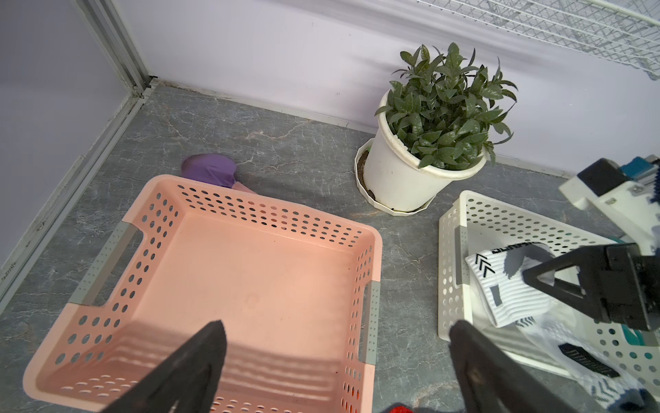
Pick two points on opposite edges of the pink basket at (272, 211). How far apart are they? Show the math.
Physical size ~ 30.5 cm
Edges: (75, 289), (379, 308)
Size in pixels = sqrt((379 - 75)**2 + (308 - 289)**2) = 305 px
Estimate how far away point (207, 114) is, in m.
0.45
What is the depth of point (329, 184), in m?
0.43
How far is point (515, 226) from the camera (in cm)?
42.2
